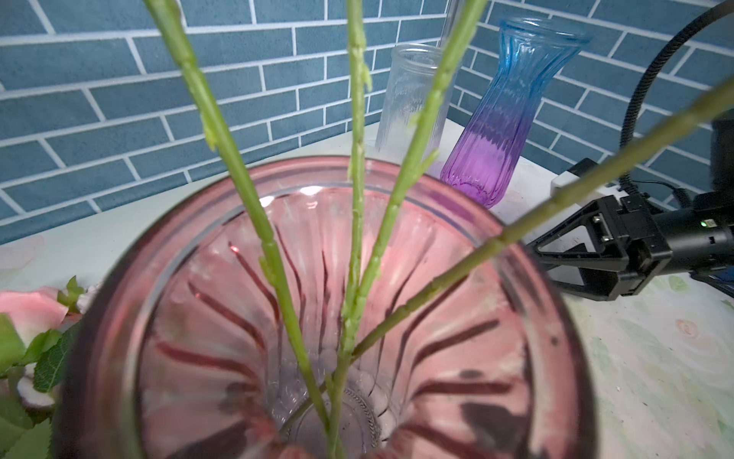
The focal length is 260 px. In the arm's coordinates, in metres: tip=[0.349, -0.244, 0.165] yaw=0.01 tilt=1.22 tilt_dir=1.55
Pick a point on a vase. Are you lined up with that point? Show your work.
Vase: pixel (539, 43)
Spot straight below the gripper: (339, 452)
Gap right in the picture ≈ 0.191 m
Gap up in the picture ≈ 0.313 m
Picture right, in the arm's axes = (cos(yaw), sin(yaw)) = (cos(0.01), sin(0.01)) = (1.000, 0.010)
Picture up, in the arm's axes = (-sin(yaw), cos(yaw)) = (-0.010, 1.000)
Move = gap right × picture right + gap up × picture up = 0.191 × (1.000, 0.010) + 0.313 × (-0.010, 1.000) = (0.188, 0.315) m
Target = tip + move = (0.349, -0.244) + (0.188, 0.315) = (0.537, 0.071) m
Length of the move = √(0.188² + 0.315²) = 0.367 m
Lined up (within 0.02 m)? 0.367 ≥ 0.02, so no
